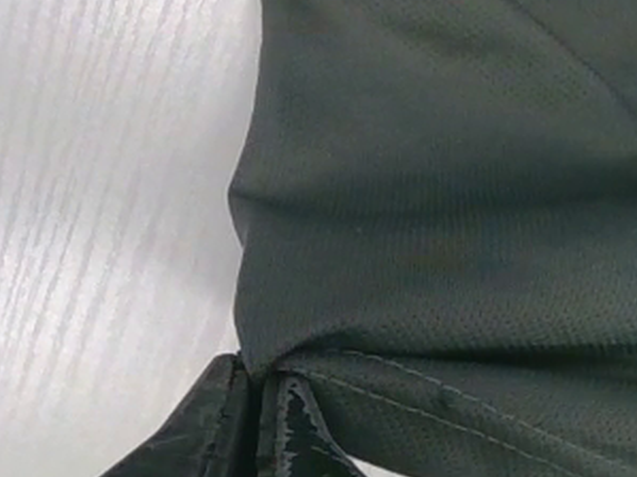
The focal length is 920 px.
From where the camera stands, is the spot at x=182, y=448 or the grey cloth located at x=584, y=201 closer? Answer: the spot at x=182, y=448
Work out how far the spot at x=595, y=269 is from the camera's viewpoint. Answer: 18.3 cm
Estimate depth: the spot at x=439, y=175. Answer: 18.6 cm
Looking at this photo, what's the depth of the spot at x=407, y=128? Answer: 18.4 cm
